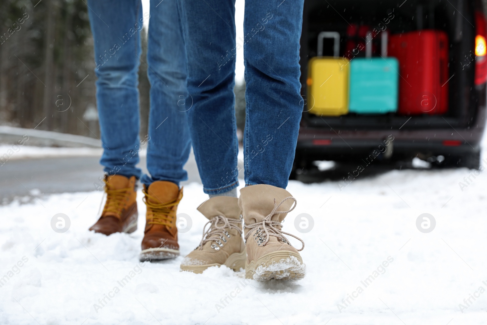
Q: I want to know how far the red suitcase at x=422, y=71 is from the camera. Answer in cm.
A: 438.1 cm
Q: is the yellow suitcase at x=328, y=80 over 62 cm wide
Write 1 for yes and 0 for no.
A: 0
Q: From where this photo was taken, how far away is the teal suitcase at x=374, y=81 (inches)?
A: 173.0 in
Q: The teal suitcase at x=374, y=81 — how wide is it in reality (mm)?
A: 380 mm
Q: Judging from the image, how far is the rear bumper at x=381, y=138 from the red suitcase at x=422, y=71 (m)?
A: 0.715 m
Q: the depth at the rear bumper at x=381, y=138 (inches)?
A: 160.8 in
